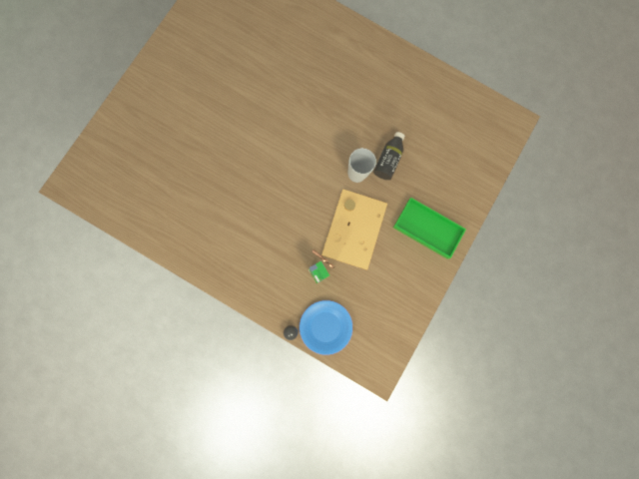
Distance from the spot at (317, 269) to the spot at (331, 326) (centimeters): 20cm
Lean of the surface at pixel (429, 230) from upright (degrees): 90 deg
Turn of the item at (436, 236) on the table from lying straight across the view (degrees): 30 deg
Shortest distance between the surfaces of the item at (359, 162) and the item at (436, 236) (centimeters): 15cm
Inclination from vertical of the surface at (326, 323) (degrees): 90 deg
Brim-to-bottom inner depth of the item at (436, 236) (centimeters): 2cm
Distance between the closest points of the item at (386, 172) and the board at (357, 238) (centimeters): 7cm
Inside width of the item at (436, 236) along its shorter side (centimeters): 9cm
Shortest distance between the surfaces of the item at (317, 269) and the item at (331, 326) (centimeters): 5cm
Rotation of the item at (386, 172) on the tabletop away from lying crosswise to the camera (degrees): 66 deg
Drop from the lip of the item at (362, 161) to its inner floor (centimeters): 11cm
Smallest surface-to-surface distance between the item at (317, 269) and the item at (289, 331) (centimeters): 14cm
